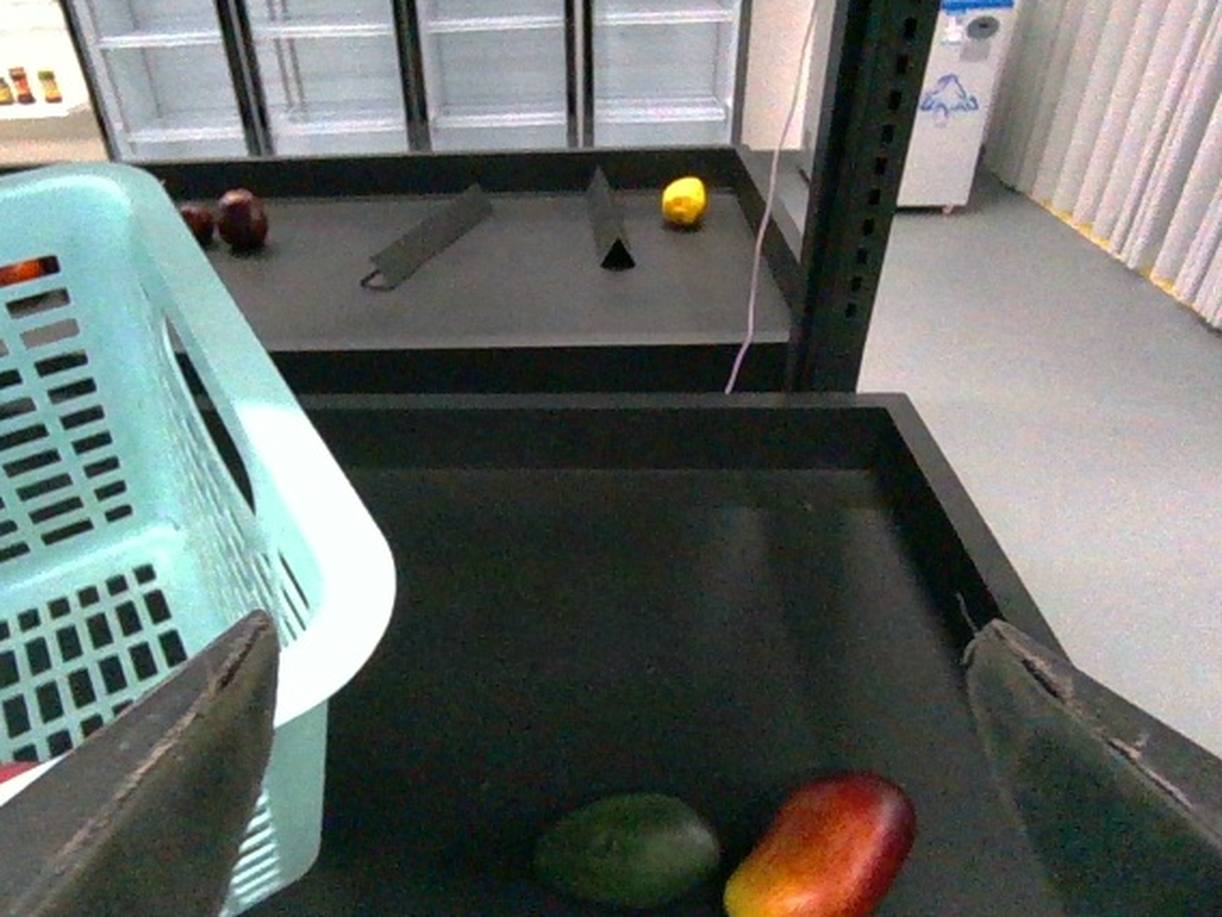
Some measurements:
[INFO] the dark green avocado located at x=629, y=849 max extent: 10.1cm
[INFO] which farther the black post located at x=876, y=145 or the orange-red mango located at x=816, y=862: The black post
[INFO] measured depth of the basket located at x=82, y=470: 41.1cm
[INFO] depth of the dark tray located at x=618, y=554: 72.0cm
